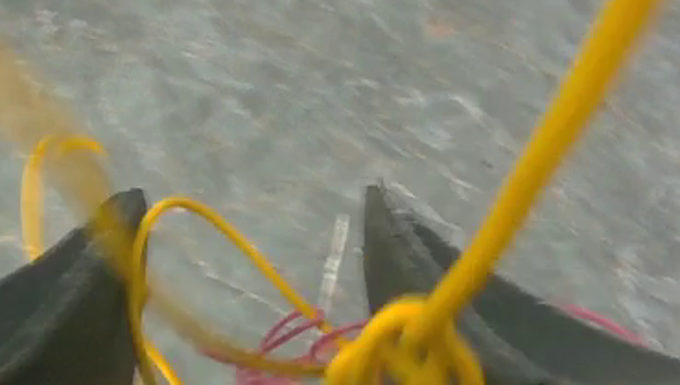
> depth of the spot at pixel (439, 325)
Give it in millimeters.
89 millimeters
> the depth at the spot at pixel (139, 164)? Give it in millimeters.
434 millimeters
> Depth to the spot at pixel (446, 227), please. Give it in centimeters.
40.7 centimeters
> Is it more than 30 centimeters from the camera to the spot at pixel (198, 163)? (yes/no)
Yes
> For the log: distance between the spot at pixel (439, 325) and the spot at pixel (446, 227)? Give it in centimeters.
32.1 centimeters
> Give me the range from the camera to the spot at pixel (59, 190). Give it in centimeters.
42.8 centimeters
